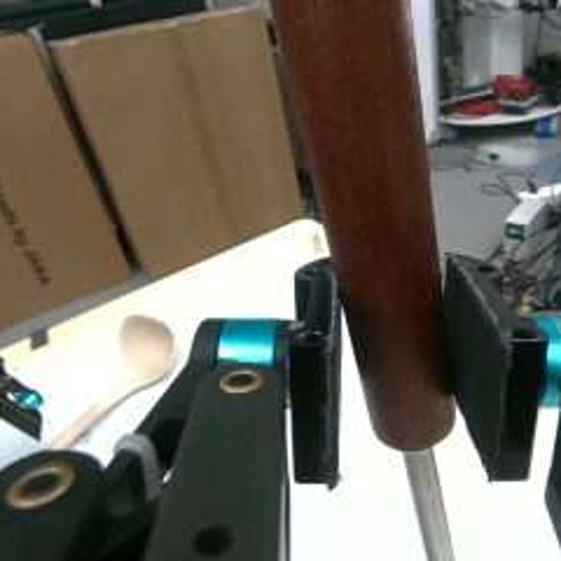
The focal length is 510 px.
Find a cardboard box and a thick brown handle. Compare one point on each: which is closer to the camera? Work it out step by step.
Cardboard box: at (171, 80), depth ≈ 182.0 cm
Thick brown handle: at (347, 38), depth ≈ 7.5 cm
Comparison: 7.5 < 182.0
Closer: thick brown handle
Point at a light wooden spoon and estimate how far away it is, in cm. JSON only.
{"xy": [146, 335], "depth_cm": 56.0}
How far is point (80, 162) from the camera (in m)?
1.835
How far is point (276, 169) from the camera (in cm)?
220.5
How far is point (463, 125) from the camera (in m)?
2.858
